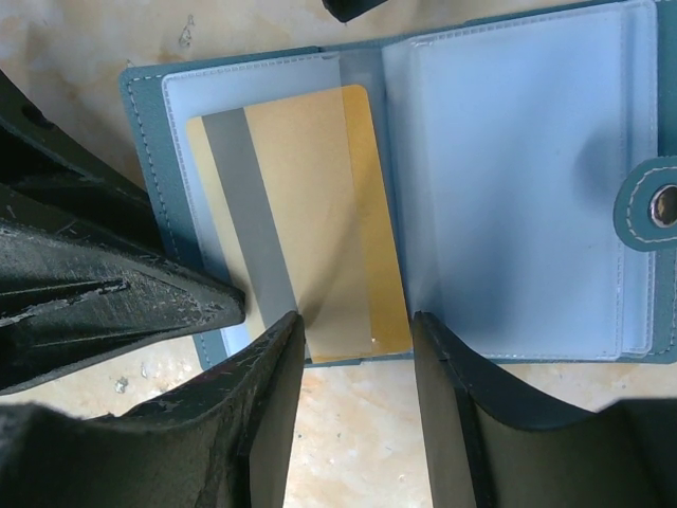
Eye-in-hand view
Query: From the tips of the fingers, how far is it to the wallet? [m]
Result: 0.071 m
